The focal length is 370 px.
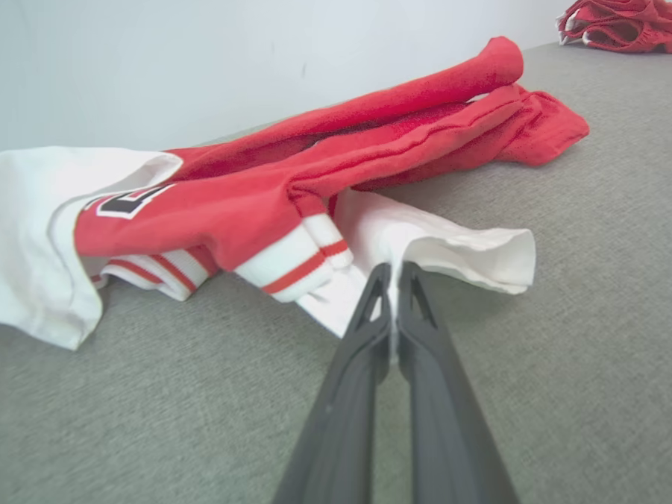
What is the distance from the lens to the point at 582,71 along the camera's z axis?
0.351m

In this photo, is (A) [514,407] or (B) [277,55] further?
(B) [277,55]

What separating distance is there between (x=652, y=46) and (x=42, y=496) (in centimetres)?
61.6

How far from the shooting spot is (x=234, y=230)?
0.139m

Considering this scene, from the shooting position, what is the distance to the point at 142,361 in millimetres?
167

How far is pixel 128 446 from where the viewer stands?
0.142 meters

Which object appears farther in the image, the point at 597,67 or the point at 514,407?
the point at 597,67

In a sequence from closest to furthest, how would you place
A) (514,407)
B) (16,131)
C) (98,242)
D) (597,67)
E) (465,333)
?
(514,407)
(465,333)
(98,242)
(597,67)
(16,131)

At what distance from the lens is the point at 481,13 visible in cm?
57.8

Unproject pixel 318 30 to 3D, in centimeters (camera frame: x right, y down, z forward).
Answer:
(-2.3, -30.7, 51.2)

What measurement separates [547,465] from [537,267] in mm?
92

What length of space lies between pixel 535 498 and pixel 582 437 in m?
0.030

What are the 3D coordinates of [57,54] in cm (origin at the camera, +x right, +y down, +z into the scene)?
(-30.4, -21.7, 43.2)

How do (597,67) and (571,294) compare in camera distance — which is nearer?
(571,294)

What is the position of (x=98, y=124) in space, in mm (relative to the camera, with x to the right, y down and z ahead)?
(-287, -156, 481)

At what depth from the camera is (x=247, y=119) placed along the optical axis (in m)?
0.541

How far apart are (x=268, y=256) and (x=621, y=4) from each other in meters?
0.510

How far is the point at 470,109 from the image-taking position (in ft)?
0.646

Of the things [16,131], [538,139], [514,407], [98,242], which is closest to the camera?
[514,407]

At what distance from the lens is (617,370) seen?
132 mm

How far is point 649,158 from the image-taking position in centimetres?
21.9

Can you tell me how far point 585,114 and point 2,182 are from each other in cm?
38.6

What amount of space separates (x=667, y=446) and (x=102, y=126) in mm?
596
